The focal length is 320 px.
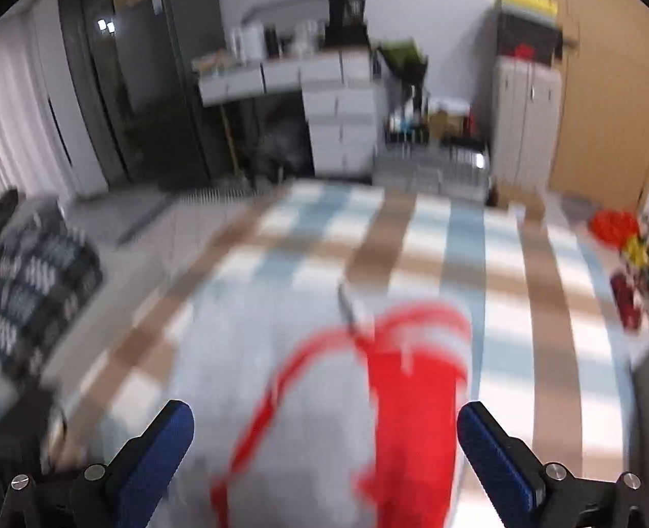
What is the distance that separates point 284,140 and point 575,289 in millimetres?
1522

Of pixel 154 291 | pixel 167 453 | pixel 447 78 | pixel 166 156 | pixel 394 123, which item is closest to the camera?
pixel 167 453

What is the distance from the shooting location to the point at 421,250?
0.455 m

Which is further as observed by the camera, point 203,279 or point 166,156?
point 166,156

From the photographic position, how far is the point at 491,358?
0.291 metres

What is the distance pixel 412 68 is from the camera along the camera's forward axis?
1223mm

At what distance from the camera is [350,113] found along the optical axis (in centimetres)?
130.6

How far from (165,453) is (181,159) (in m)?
1.954

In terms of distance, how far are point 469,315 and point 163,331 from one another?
0.383 metres

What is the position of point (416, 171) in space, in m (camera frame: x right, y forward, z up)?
(0.345, 1.141, 0.362)

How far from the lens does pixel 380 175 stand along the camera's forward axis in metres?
1.215

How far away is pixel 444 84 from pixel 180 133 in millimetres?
1475

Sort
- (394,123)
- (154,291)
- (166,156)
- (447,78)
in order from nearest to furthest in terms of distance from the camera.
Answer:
(154,291)
(394,123)
(447,78)
(166,156)

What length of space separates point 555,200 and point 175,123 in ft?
7.194

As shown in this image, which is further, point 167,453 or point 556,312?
point 556,312

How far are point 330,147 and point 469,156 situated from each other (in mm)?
665

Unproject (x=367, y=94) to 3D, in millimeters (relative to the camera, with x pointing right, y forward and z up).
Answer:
(179, 1228, 741)

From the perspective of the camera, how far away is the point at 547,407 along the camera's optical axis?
0.235 m

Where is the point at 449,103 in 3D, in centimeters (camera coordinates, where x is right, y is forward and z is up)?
(59.3, 130.8, 80.1)

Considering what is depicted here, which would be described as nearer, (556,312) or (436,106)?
(556,312)

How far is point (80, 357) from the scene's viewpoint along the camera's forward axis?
0.311 m

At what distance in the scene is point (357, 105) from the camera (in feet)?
4.169

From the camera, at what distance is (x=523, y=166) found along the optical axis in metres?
1.121
